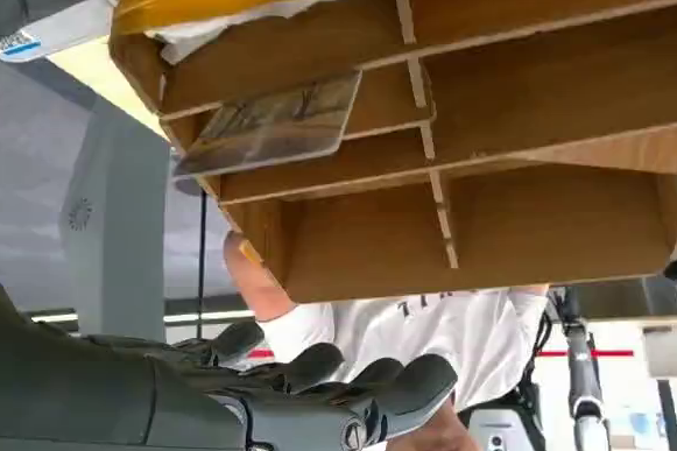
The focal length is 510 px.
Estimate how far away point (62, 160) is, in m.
2.222
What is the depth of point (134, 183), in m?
1.375
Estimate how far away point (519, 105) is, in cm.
19.6
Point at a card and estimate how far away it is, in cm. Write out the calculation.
Position in the image: (274, 125)
Endpoints: (184, 153), (351, 110)
Span in pixels = √((351 − 184)² + (153 − 110)²) = 172 px
Real span ≈ 5.6 cm
Depth = focal length × real span ÷ span in pixels = 510 × 5.6 ÷ 172 = 16.6 cm
